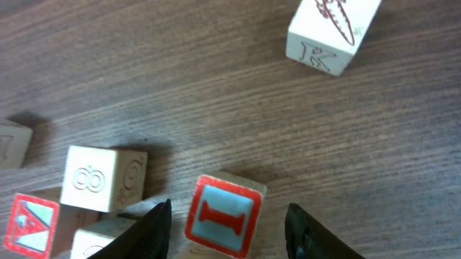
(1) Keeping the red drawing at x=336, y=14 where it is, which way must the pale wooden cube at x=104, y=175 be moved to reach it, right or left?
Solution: right
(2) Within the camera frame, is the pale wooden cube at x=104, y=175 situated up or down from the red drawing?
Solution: down
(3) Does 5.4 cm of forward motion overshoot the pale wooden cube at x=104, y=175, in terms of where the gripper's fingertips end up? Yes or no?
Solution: yes
